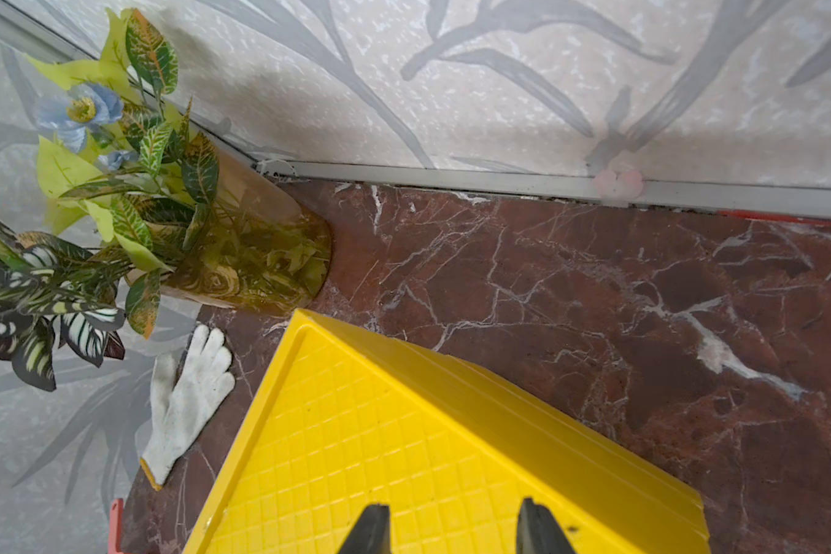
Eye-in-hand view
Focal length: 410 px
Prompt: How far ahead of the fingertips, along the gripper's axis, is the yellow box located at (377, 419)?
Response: About 6.1 cm

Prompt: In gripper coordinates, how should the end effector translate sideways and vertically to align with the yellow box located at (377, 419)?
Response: 3.0 cm to the left, 2.9 cm down

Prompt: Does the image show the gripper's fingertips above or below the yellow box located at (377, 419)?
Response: Below

